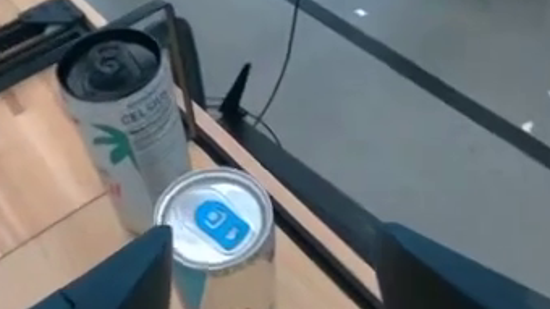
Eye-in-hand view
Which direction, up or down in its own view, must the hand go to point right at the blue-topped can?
Down.
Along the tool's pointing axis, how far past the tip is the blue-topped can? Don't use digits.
Nine centimetres.
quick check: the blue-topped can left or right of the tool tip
Left.
